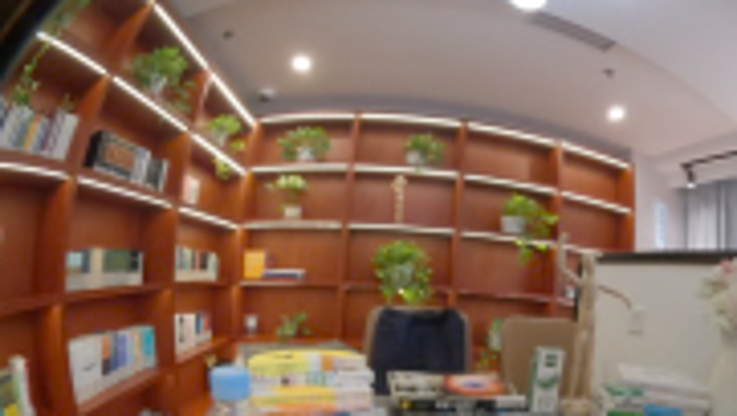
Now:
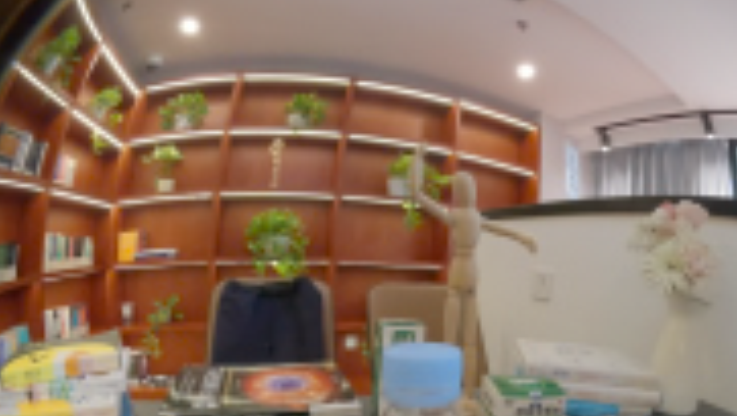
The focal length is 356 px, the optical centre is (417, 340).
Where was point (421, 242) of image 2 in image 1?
[532, 276]
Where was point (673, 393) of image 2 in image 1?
[722, 405]
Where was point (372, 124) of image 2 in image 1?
[484, 164]
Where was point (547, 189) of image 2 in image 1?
[641, 226]
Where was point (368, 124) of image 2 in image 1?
[480, 164]
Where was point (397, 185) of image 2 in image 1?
[509, 222]
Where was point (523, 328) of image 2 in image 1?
[621, 357]
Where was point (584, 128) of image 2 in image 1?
[671, 165]
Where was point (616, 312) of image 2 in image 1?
[691, 344]
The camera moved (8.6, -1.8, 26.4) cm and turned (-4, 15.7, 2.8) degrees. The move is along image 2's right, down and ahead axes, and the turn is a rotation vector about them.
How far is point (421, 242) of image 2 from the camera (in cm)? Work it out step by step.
Match in image 1: (532, 276)
Lens distortion: small
Without the rotation = (532, 276) rotated by (4, -15.7, -2.8) degrees = (428, 250)
Disparity in y = 250 - 242 = 8 px, too small to triangulate
Estimated depth ≈ 259.9 cm
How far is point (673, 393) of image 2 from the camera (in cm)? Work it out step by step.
Match in image 1: (722, 405)
Lens distortion: too large to triangulate
Estimated depth ≈ 48.1 cm
